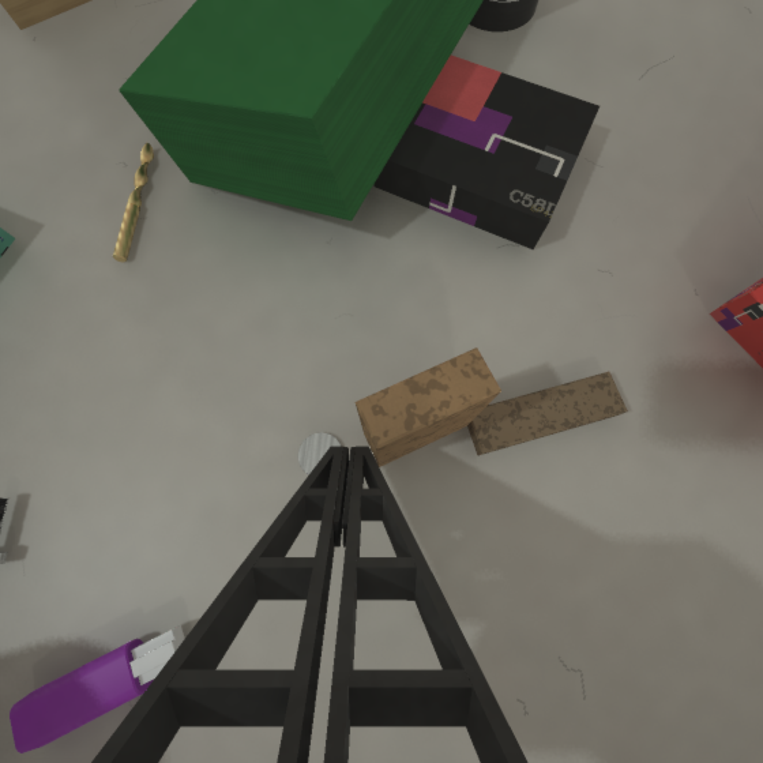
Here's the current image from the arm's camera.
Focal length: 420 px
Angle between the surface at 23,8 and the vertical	0 deg
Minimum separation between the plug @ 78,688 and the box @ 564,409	0.128 m
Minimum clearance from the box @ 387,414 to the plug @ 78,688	0.092 m
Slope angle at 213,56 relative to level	13 deg
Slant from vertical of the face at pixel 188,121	0 deg
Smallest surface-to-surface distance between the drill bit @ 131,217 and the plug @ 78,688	0.159 m
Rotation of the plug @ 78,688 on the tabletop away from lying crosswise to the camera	26 deg
